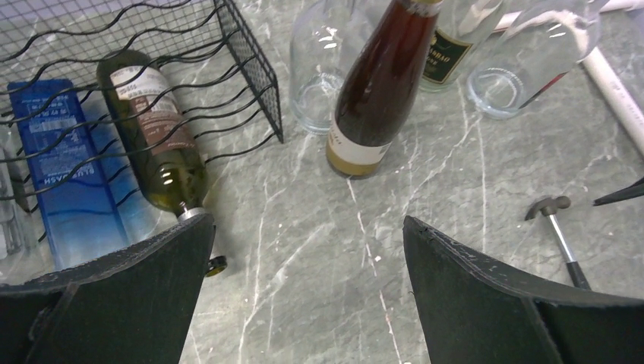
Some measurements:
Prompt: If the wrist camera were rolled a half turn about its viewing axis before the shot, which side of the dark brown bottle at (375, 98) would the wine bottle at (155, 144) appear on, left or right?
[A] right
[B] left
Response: A

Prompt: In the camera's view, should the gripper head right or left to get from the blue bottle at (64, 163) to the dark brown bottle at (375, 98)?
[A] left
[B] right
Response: B

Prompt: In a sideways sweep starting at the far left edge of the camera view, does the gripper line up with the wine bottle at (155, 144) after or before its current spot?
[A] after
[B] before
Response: B

